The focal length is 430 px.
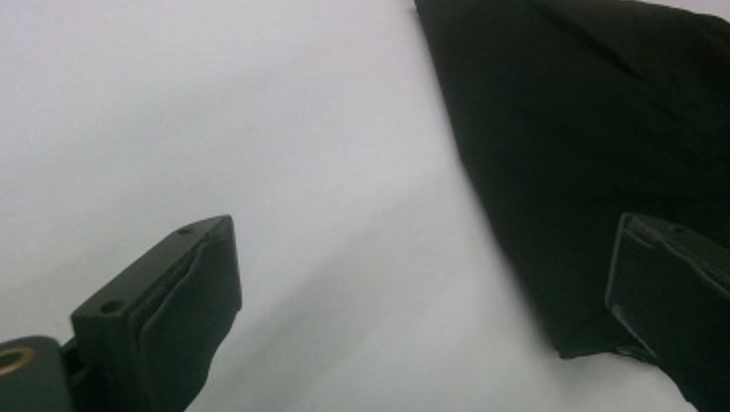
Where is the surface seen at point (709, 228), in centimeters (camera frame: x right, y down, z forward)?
(15.0, 1.0, 18.1)

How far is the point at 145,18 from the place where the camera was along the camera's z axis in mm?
188

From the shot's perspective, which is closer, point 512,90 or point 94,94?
point 94,94

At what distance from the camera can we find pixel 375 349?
0.141 meters

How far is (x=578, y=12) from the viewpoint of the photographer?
0.230 metres

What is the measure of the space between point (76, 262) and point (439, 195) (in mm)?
128

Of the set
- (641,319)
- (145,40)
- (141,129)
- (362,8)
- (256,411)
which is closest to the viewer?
(641,319)

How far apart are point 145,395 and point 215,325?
24mm

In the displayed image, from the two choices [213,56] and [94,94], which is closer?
[94,94]

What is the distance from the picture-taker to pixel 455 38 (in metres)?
0.214

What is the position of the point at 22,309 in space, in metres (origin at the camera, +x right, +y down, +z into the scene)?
(-0.098, 0.030, 0.127)

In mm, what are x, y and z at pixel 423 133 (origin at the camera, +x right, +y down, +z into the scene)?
(26, -32, 189)

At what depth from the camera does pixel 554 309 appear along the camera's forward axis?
15.4cm

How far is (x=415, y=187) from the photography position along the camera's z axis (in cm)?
17.4

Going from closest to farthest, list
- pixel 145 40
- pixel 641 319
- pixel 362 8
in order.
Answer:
pixel 641 319 → pixel 145 40 → pixel 362 8

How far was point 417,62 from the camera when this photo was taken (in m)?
0.209

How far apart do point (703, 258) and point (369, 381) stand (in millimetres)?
97

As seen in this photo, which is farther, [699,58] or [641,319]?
[699,58]

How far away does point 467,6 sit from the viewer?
220 millimetres

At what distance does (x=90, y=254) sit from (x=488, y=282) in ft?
0.445

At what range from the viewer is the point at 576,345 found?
147 mm

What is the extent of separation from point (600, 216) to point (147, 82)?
0.190 meters

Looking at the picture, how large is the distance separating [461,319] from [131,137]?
13.6 cm
